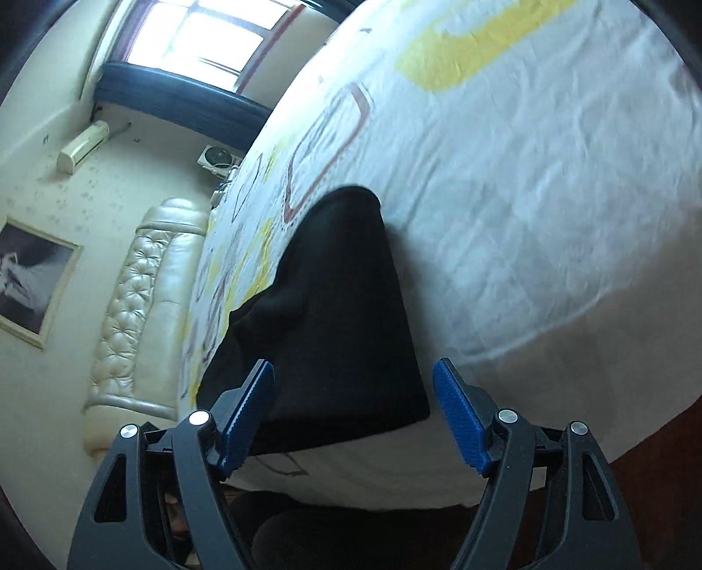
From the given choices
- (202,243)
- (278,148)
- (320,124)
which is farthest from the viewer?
(202,243)

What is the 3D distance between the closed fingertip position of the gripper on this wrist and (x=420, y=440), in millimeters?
68

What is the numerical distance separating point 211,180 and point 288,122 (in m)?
2.155

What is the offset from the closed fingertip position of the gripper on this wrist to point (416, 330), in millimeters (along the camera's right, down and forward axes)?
(33, -16, 17)

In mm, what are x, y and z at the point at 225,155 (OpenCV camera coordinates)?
(-1356, -1463, 2328)

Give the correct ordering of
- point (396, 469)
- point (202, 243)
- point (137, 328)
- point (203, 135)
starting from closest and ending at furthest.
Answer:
point (396, 469), point (137, 328), point (202, 243), point (203, 135)

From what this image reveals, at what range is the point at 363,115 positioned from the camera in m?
0.280

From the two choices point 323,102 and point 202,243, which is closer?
point 323,102

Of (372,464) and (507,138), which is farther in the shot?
(372,464)

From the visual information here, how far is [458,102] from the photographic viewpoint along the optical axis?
0.155 m

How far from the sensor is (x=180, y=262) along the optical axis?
4.601 ft

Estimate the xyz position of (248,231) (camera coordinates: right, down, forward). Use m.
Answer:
(-0.253, -0.149, 0.595)

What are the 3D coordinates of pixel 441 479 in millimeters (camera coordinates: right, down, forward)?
(61, 129, 148)

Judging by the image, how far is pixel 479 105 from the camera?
13.8 centimetres

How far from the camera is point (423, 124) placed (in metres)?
0.182

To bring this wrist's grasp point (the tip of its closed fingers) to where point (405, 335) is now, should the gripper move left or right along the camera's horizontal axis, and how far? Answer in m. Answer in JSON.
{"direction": "right", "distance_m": 0.025}

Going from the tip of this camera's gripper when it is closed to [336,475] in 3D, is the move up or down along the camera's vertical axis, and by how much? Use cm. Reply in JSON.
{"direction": "down", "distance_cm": 14.2}

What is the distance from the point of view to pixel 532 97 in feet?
0.339

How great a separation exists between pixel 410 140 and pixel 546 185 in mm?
128

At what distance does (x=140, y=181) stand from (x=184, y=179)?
468 mm

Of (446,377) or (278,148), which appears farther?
(278,148)

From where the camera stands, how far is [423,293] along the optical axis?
14.7 cm

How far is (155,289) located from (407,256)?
5.242 feet

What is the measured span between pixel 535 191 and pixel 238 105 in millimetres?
3148

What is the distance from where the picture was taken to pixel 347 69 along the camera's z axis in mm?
423

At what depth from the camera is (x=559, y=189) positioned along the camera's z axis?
0.298ft

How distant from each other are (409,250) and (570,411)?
12.9 cm
